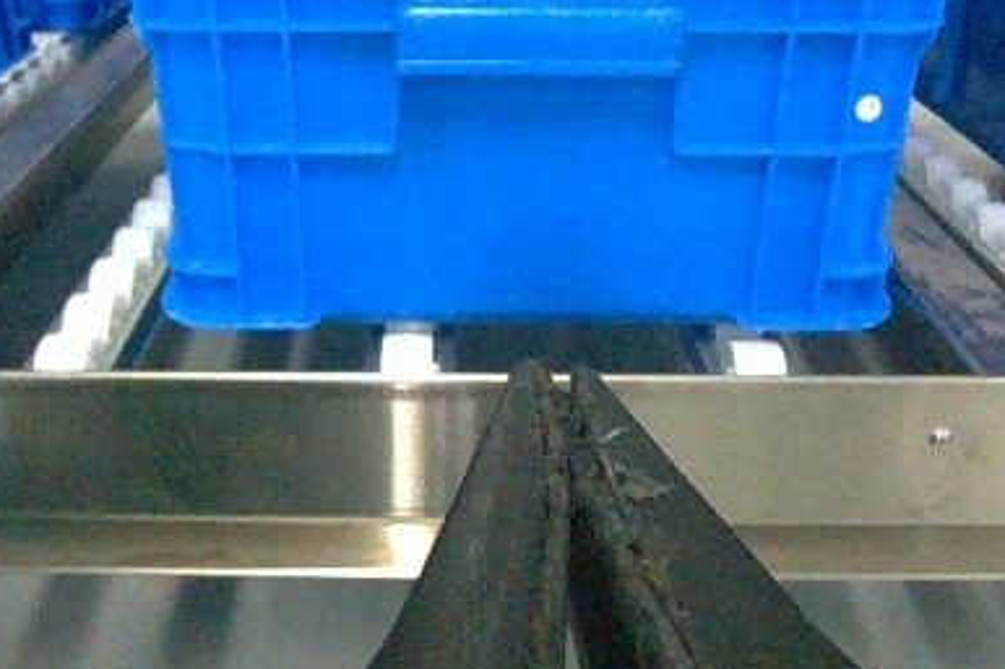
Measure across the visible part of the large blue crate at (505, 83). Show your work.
True size ≈ 28.9 cm
Edges: (157, 83), (912, 83)
Apparent size = 912 - 157 = 755 px
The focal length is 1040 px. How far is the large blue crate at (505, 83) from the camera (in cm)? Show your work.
Depth = focal length × true size / apparent size = 1040 × 28.9 / 755 = 39.8 cm
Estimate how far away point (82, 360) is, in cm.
44.8
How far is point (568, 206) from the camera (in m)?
0.417
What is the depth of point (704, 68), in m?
0.389
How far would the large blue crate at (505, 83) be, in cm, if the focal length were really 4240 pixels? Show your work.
Depth = focal length × true size / apparent size = 4240 × 28.9 / 755 = 162.3 cm
